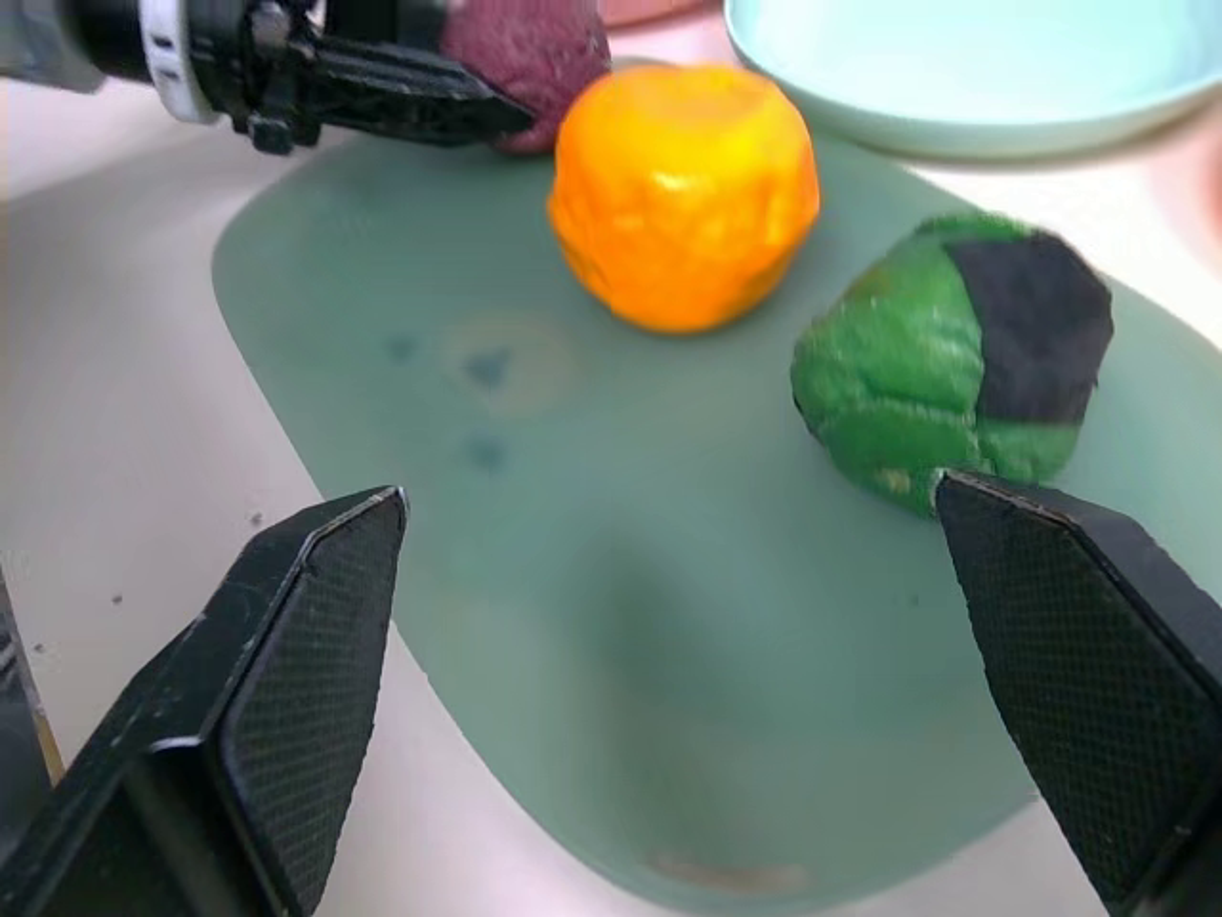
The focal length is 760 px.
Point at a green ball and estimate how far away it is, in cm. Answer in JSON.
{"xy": [955, 362], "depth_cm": 14.2}
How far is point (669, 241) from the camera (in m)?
0.18
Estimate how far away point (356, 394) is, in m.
0.22
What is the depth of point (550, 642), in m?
0.16
